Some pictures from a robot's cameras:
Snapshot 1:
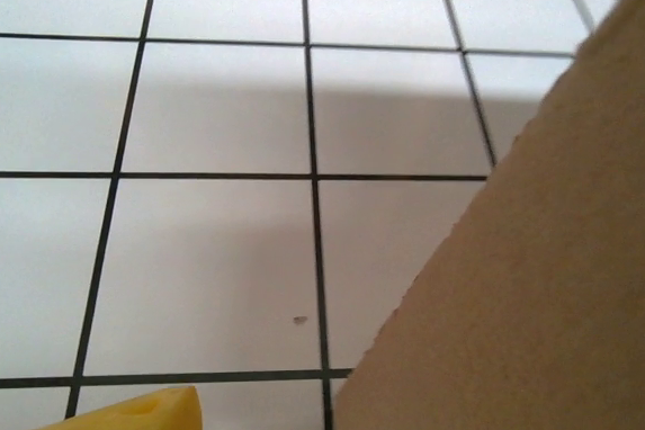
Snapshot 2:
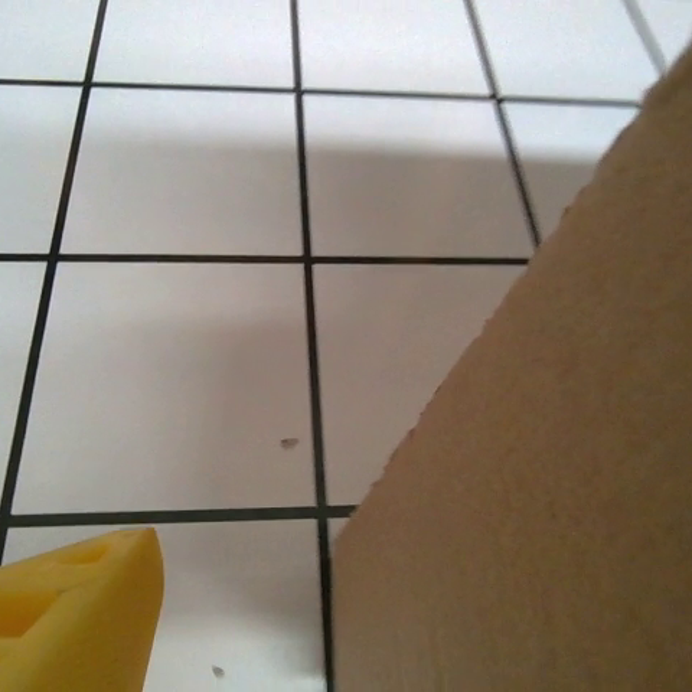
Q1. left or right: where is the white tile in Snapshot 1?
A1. left

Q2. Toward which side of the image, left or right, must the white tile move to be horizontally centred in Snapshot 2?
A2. right

